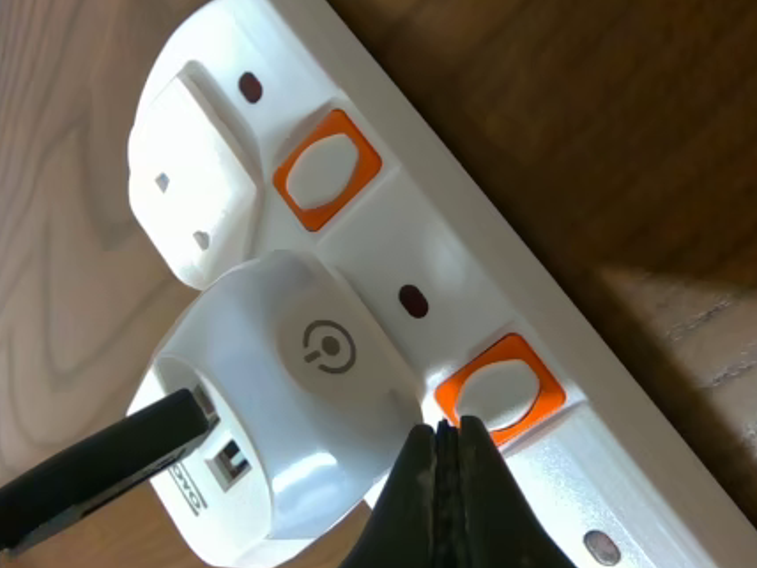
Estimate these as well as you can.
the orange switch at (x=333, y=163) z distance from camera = 0.11m
